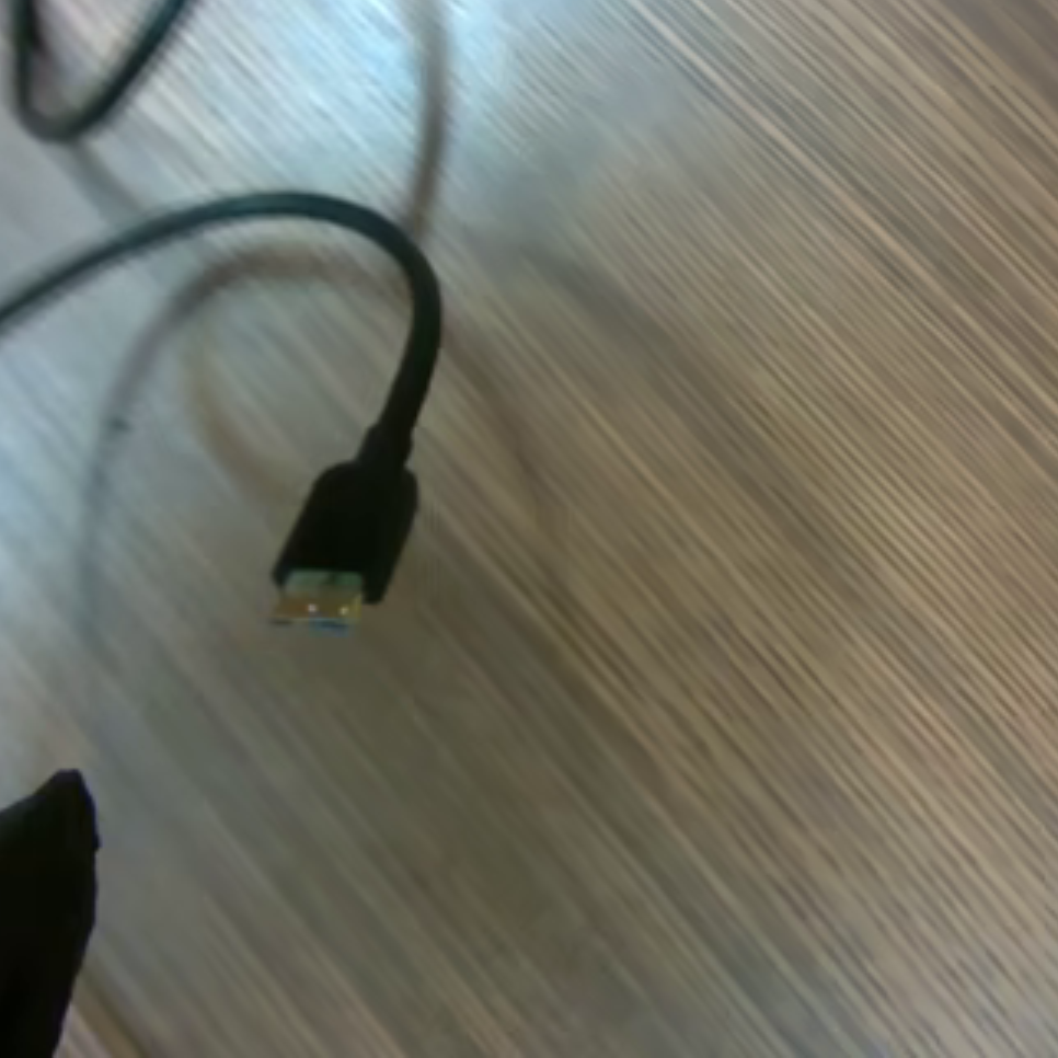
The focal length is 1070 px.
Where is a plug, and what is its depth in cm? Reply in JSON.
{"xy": [336, 563], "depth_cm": 22.7}
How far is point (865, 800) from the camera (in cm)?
21.5
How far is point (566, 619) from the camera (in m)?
0.223
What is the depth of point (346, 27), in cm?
23.8
